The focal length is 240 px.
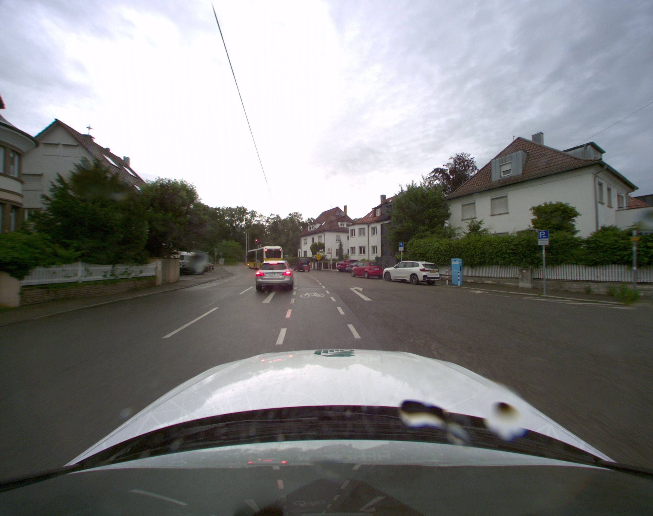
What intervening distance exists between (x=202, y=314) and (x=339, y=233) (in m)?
45.8

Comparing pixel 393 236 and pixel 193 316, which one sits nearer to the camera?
pixel 193 316

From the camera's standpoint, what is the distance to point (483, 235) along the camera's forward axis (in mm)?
17068

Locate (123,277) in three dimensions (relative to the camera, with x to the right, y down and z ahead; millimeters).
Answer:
(-11086, 1092, 13068)

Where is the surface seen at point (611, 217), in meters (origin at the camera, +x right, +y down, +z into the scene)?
(20.67, -2.82, 18.01)

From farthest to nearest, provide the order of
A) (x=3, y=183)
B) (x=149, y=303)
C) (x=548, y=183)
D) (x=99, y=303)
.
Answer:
(x=548, y=183) → (x=3, y=183) → (x=99, y=303) → (x=149, y=303)

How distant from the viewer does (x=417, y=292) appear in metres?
10.8

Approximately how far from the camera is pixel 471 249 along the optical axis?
56.8 ft

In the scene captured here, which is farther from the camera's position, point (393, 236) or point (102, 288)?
point (393, 236)

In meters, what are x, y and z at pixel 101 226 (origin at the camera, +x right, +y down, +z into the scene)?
(-11.08, -1.43, 11.82)

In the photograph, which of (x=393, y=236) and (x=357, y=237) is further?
(x=357, y=237)

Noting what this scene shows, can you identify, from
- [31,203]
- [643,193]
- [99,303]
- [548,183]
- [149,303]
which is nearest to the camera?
[149,303]

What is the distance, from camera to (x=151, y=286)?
14.5 metres

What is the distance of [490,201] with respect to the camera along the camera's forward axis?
20951 mm

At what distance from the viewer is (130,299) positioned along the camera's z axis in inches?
413

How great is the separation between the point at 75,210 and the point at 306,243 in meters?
47.0

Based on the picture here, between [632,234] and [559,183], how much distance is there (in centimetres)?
727

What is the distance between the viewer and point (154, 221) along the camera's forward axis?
15.4 metres

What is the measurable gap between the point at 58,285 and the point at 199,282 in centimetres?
764

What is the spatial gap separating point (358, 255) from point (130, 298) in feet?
110

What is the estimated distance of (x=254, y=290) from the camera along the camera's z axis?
10945 millimetres

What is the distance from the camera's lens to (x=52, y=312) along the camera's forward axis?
8.07 meters

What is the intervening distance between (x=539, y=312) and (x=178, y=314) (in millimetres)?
9828
